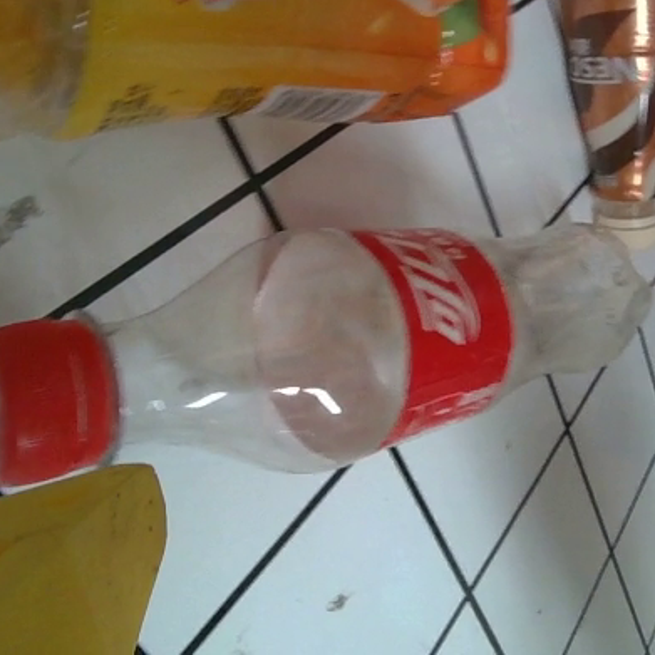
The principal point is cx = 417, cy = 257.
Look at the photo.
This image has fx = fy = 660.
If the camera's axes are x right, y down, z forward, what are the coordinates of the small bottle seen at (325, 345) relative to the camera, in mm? (-21, 21, 153)
